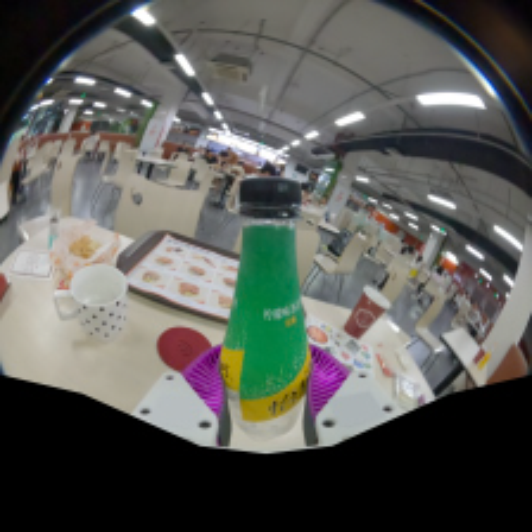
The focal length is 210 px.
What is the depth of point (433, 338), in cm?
147.4
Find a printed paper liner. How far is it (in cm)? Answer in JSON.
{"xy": [186, 271], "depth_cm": 45.1}
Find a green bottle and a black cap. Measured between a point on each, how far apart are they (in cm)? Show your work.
Green bottle: pixel (269, 305), depth ≈ 9.0 cm
Black cap: pixel (269, 198), depth ≈ 8.3 cm
Gap in the image plane ≈ 4.5 cm
Depth gap = 9.0 − 8.3 = 0.7 cm
Distance = √(gap in the image plane² + depth gap²) = √(4.5² + 0.7²) = 4.6 cm
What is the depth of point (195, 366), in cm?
9.7
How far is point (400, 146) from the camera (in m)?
2.93
